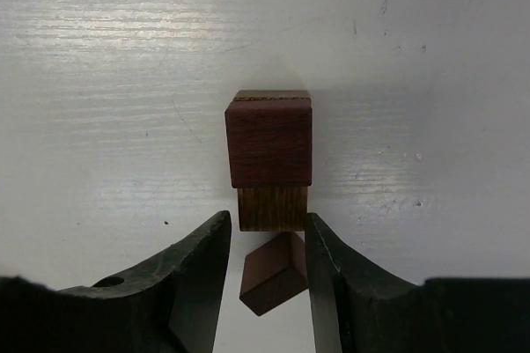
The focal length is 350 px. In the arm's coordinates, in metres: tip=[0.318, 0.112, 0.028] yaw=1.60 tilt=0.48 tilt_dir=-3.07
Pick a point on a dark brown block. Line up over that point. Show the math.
Dark brown block: pixel (268, 130)
Spot straight below the gripper: (266, 220)
Gap right in the image ≈ 0.003 m
Gap up in the image ≈ 0.044 m
Image right, in the arm's axes = (cos(yaw), sin(yaw)) = (cos(1.60), sin(1.60)) = (-0.029, 1.000)
Image up, in the arm's axes = (-sin(yaw), cos(yaw)) = (-1.000, -0.029)
Move = gap right * image right + gap up * image up = 0.003 * (-0.029, 1.000) + 0.044 * (-1.000, -0.029) = (-0.044, 0.002) m
Target = tip + move = (0.318, 0.112) + (-0.044, 0.002) = (0.274, 0.114) m
Distance to move = sqrt((-0.044)^2 + 0.002^2) = 0.044 m
Already lined up (within 0.02 m)? 0.044 >= 0.02, so no
